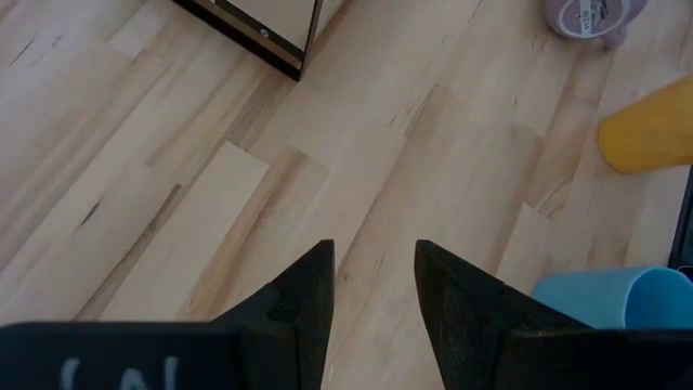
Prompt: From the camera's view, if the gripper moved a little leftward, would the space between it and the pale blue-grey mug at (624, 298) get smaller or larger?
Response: larger

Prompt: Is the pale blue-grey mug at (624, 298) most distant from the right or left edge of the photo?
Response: left

